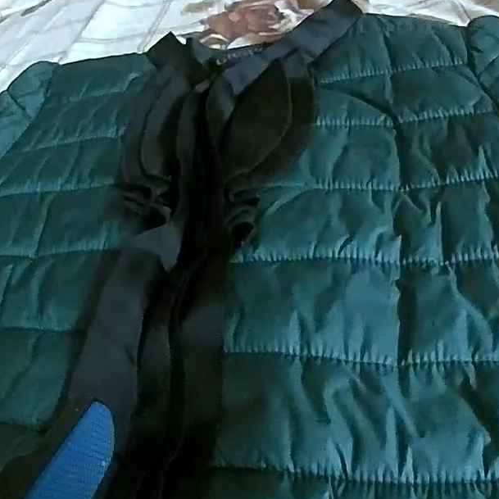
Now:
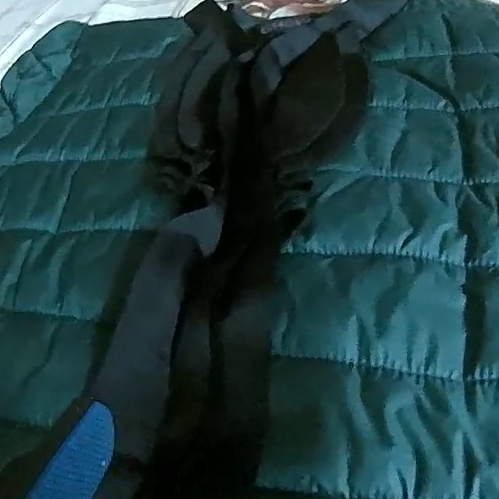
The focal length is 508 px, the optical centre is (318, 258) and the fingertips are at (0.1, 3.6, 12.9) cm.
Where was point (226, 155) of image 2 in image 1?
[183, 179]
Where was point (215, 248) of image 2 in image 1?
[175, 262]
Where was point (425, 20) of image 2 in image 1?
[368, 41]
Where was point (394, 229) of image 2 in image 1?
[333, 235]
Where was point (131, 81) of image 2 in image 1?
[100, 115]
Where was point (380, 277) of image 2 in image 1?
[320, 278]
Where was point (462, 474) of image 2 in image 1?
[395, 447]
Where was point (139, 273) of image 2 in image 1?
[107, 287]
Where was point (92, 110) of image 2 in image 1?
[64, 144]
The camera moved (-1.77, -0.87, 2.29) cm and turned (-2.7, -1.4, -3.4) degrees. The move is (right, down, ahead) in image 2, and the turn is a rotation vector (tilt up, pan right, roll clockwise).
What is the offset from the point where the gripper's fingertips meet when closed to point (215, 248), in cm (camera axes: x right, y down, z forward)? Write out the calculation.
Same point in image 1: (175, 262)
Lens distortion: too large to triangulate
Estimated depth: about 20.2 cm
Right of the camera = (x - centre x) * depth / focal length = (215 - 318) * 20.2 / 508 = -4.1 cm
Down from the camera = (y - centre y) * depth / focal length = (248 - 258) * 20.2 / 508 = -0.4 cm
Offset = (right, down, depth) - fingertips = (-4.1, -0.4, 20.2) - (0.1, 3.6, 12.9) = (-4.2, -4.0, 7.3) cm
Is that point where the fingertips would close? no
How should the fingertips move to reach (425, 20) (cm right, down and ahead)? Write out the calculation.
Same point in image 1: (368, 41)
Lens distortion: too large to triangulate
Estimated depth: about 30.2 cm
Right of the camera: about 7.0 cm
Down from the camera: about -15.7 cm
Offset = (right, down, depth) - fingertips = (7.0, -15.7, 30.2) - (0.1, 3.6, 12.9) = (6.9, -19.3, 17.3) cm
Is that point where the fingertips would close? no
